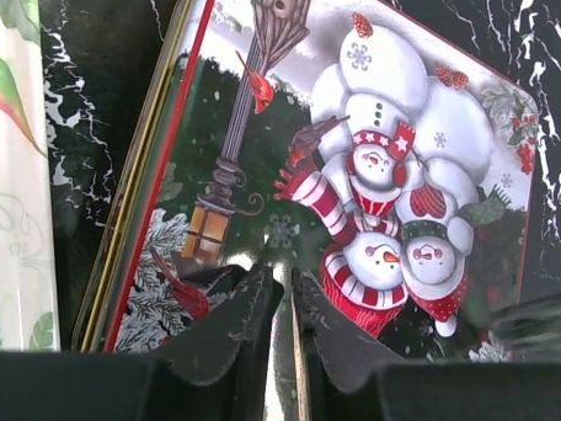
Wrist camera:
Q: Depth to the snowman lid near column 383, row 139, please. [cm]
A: Approximately 18.3 cm.
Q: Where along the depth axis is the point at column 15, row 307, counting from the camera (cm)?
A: Somewhere near 17.2 cm.
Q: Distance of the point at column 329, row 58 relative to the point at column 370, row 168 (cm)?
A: It comes to 4.3 cm.
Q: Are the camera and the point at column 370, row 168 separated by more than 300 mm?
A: No.
